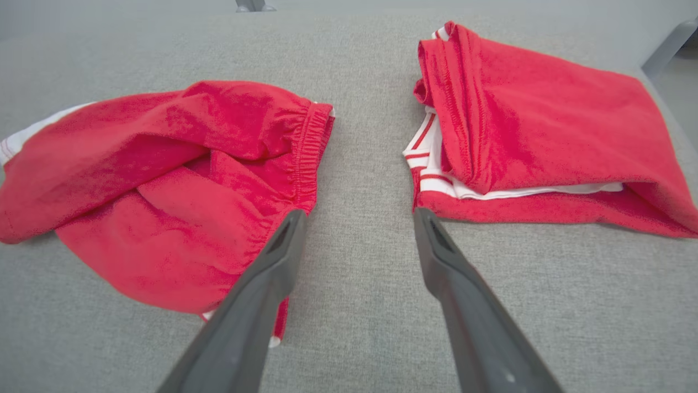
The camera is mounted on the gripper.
Operator: Straight-line distance, the point at column 624, row 54 to the point at column 195, row 67? Measure in centimeters.
Robot: Close to 49.7 cm.
Operator: Straight-line distance, the point at column 501, row 331 to the point at column 106, row 376? Measure in centimeters.
Robot: Close to 24.9 cm.
Operator: Straight-line distance, the point at column 65, row 315 to the point at column 412, row 179? Measure in centimeters.
Robot: Close to 28.3 cm.
Operator: is the camera less than 3 cm away from the point at column 501, row 331
Answer yes or no.
Robot: No
